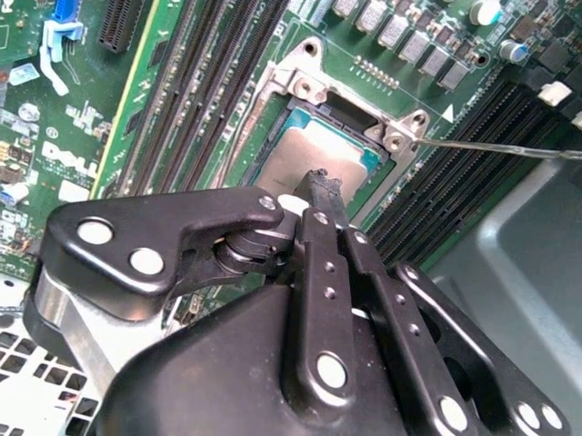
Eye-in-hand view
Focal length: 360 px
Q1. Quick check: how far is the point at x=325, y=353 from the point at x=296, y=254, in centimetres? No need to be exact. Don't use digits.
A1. four centimetres

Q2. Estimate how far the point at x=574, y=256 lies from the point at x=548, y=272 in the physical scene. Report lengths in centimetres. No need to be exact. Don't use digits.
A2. one centimetre

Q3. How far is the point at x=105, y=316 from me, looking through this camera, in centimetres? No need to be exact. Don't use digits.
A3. seven centimetres

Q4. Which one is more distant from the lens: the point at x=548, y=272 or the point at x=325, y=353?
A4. the point at x=548, y=272

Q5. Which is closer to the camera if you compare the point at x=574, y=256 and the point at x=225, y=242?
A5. the point at x=225, y=242

